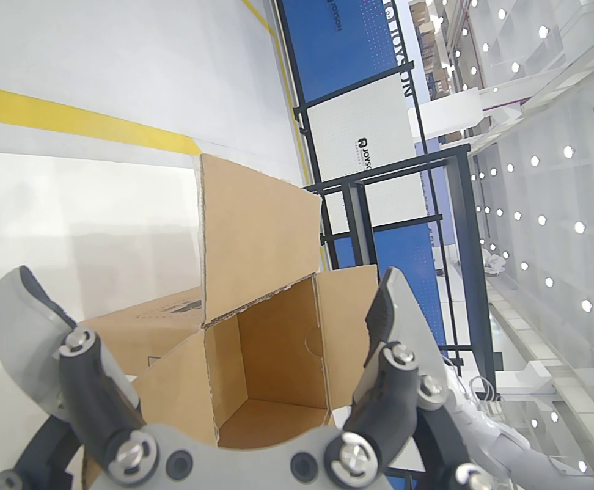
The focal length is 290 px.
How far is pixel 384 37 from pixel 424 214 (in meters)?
1.658

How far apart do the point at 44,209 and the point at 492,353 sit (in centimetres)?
116.2

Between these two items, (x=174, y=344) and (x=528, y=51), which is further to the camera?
(x=528, y=51)

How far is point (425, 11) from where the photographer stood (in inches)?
182.10

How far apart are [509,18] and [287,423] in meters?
5.627

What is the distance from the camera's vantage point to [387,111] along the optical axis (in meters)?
2.886

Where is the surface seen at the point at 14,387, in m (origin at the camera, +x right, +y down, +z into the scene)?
(-0.232, 0.119, 0.192)

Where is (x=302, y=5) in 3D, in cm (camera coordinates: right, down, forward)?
(6.3, -246.6, 307.3)

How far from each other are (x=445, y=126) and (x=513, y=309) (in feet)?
10.697

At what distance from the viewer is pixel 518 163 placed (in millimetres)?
4910

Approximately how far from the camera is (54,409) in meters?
0.068

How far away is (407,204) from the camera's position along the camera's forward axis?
2.968 m

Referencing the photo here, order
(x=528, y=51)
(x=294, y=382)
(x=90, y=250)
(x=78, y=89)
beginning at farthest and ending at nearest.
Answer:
(x=528, y=51) → (x=78, y=89) → (x=294, y=382) → (x=90, y=250)

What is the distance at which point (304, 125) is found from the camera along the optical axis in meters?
3.168

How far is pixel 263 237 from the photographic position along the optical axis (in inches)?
10.74

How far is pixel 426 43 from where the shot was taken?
15.786 feet

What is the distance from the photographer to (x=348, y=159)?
305.0 centimetres

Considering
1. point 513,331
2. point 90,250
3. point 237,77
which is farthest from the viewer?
point 513,331

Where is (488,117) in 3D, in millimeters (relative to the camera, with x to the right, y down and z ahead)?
(2825, -1894, 4799)

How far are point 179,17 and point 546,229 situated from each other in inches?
206.33

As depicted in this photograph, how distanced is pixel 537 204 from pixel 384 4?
3.605 metres

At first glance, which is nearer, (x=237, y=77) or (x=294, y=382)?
(x=294, y=382)

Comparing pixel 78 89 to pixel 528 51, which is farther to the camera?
pixel 528 51
